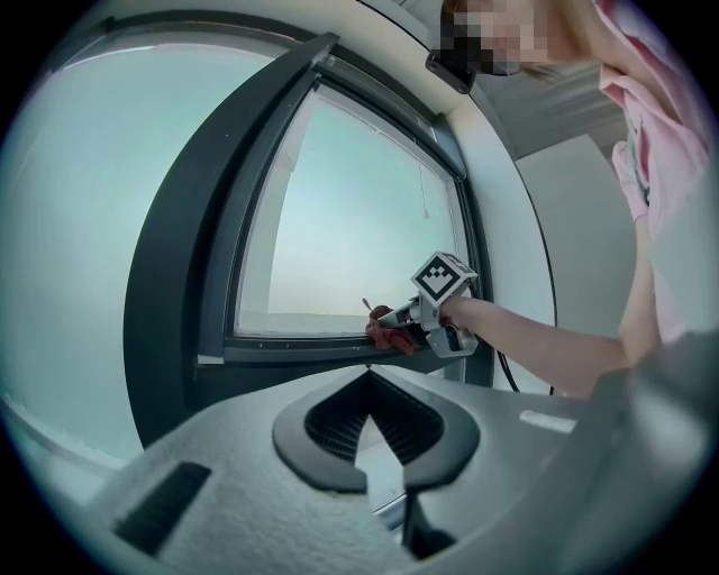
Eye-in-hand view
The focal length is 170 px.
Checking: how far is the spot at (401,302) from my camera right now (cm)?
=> The depth is 45.7 cm.
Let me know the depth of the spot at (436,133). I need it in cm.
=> Somewhere near 89.1 cm.
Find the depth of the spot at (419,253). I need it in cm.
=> About 53.8 cm from the camera.
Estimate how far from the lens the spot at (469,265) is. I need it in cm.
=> The depth is 66.5 cm.
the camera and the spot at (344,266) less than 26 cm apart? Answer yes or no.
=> no
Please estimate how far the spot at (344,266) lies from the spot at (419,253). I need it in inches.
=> It's about 11.4 in.
